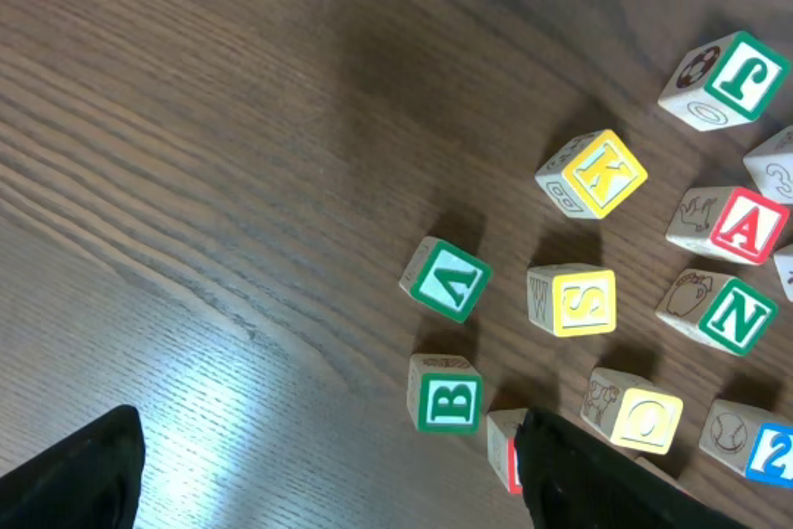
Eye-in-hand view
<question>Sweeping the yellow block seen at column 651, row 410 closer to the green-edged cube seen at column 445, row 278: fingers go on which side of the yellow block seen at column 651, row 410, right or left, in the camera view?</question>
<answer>Right</answer>
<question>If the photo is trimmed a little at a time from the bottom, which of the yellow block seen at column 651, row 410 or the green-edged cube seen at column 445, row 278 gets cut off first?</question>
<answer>The yellow block</answer>
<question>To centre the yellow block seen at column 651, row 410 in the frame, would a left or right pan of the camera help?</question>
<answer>Right</answer>
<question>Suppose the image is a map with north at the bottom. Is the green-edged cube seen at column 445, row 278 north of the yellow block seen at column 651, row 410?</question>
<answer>No</answer>
